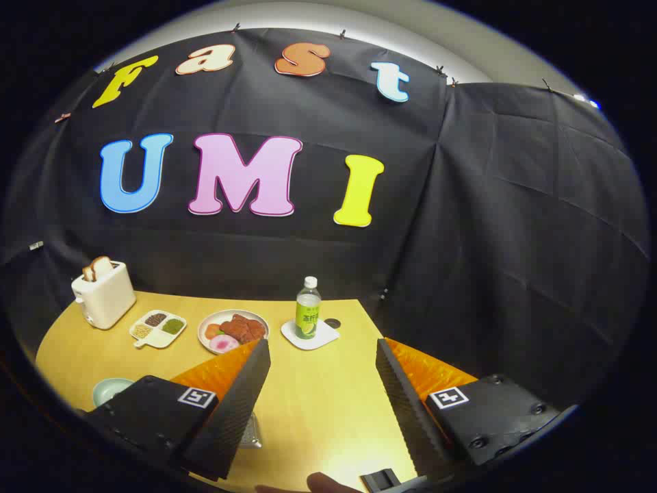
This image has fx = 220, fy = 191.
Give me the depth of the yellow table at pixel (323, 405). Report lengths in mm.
Maybe 344 mm.
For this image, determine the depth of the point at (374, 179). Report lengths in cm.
74.1 cm from the camera.
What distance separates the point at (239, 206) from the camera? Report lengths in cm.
It's roughly 65.3 cm from the lens.
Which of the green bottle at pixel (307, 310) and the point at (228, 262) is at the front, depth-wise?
The green bottle at pixel (307, 310), it seems.
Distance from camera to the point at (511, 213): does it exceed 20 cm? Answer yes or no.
yes
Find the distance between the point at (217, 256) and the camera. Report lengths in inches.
27.7 in.
